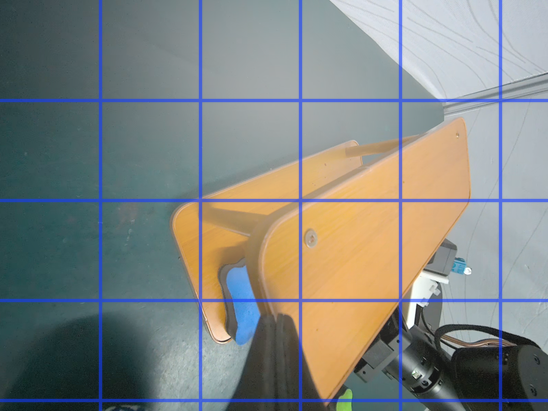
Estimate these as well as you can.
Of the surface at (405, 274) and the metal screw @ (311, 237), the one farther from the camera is the surface at (405, 274).
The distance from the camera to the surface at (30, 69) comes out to 14.9 centimeters.
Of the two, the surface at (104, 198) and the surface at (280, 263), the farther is the surface at (104, 198).
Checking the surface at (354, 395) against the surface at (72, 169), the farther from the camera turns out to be the surface at (354, 395).
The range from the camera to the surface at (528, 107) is 49.9 centimeters.
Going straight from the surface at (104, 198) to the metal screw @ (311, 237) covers 16.4 centimeters.
